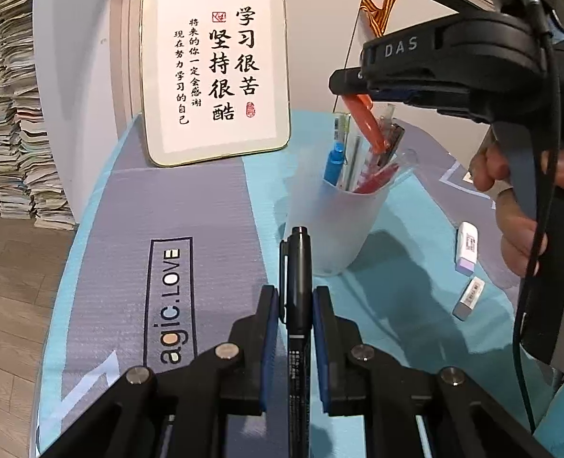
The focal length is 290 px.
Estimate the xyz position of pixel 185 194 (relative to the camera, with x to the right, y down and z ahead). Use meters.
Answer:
(-0.103, -0.036, 0.300)

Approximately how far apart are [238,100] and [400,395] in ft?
1.166

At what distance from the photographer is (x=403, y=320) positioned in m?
0.227

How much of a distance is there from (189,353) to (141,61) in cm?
30.7

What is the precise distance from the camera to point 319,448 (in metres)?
0.148

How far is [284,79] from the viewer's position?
35.7cm

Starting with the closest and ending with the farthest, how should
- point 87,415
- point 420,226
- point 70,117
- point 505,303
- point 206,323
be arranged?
point 87,415 < point 206,323 < point 505,303 < point 420,226 < point 70,117

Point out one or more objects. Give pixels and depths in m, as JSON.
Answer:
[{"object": "black marker", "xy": [297, 316], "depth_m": 0.110}, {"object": "pen cup", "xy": [338, 223], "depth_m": 0.206}, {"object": "orange pen", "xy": [364, 120], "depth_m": 0.177}]

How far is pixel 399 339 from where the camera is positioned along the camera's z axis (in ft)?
0.698

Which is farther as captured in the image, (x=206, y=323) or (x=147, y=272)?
(x=147, y=272)

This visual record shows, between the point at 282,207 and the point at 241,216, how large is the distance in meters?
0.047

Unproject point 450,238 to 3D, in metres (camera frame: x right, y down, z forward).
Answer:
(0.204, 0.012, 0.315)

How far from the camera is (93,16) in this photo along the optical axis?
39.4cm

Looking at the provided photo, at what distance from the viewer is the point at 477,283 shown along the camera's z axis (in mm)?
254

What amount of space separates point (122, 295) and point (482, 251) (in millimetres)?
393

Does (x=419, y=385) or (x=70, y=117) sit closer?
(x=419, y=385)

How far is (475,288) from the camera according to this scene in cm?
24.8

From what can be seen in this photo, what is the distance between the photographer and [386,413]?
0.172 ft
